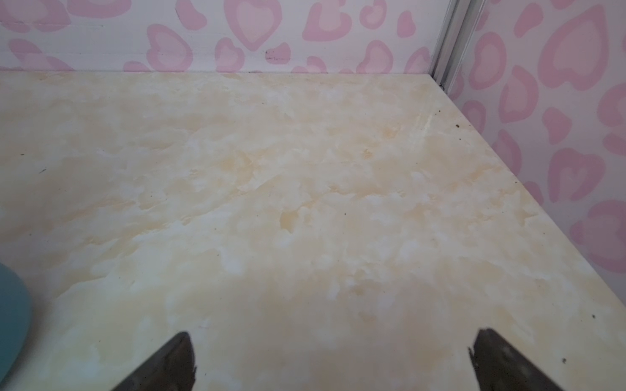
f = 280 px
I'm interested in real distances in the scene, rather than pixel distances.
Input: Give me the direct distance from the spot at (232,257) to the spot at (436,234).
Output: 16.3cm.
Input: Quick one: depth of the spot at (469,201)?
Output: 25.8cm.
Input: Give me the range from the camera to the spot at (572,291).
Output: 20.3cm.
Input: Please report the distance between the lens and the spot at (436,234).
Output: 23.2cm.
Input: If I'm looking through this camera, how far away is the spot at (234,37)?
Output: 39.3cm.
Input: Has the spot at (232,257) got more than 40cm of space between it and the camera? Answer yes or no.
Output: No.
